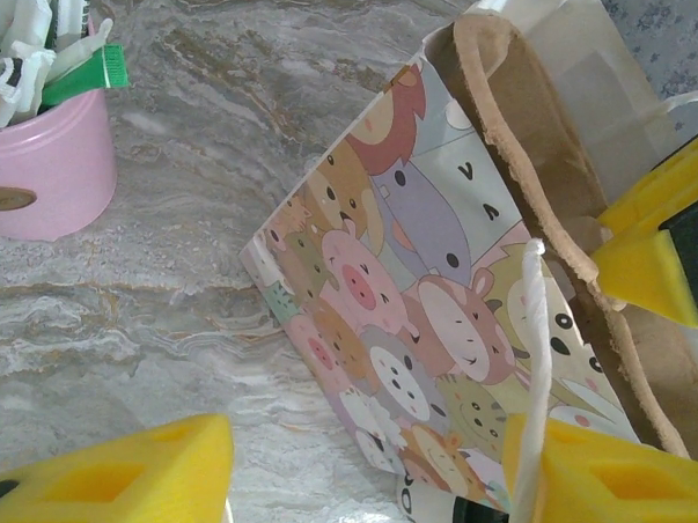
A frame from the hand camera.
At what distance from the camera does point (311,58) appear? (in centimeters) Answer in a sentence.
From where the picture was taken, point (311,58) is about 45.3 centimeters away.
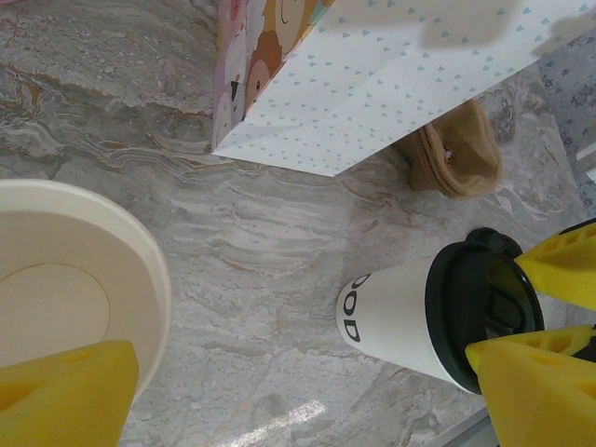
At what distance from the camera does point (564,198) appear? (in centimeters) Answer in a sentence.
From where the picture was taken, point (564,198) is about 56.2 centimeters away.
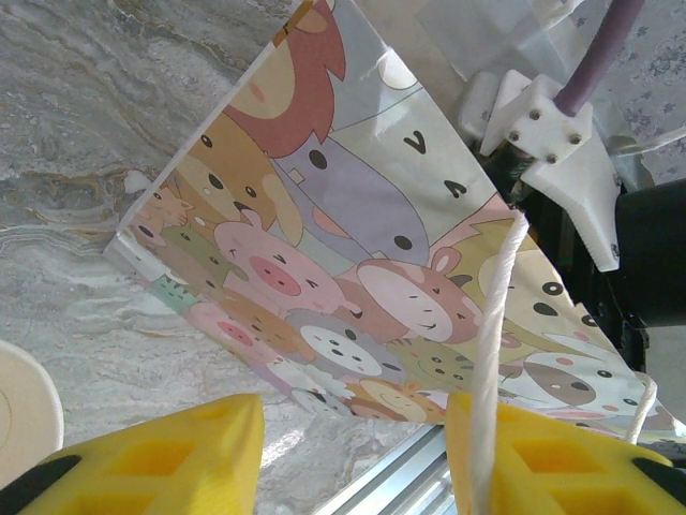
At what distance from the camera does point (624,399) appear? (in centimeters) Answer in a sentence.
From where the picture was taken, point (624,399) is about 15.2 centimeters away.
